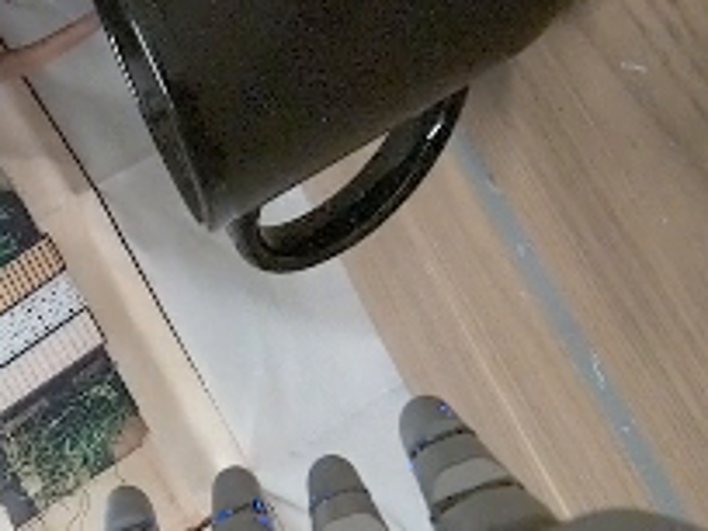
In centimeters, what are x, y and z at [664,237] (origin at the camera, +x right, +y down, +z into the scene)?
(8.1, -0.4, 25.7)

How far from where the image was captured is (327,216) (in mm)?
294

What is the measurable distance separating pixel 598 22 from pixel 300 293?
38.1cm

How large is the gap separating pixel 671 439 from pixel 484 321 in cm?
12.1

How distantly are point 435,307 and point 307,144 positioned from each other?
0.263 m

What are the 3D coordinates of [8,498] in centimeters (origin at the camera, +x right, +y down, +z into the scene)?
(-26.2, 16.2, 54.0)

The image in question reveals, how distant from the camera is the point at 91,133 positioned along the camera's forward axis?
62.0 centimetres

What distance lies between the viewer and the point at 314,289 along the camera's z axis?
0.605 metres

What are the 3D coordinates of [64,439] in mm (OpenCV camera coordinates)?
(-219, 119, 556)

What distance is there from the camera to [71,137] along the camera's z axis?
0.615m

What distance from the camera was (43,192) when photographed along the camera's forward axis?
0.586m

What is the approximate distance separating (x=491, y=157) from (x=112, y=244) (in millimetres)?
345

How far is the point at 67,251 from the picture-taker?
1.900 feet

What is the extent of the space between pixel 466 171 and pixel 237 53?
184 mm

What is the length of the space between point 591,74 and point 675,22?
0.036 m

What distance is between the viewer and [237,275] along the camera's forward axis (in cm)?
59.8

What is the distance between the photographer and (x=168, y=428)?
22.64 inches

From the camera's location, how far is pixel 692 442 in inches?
11.31
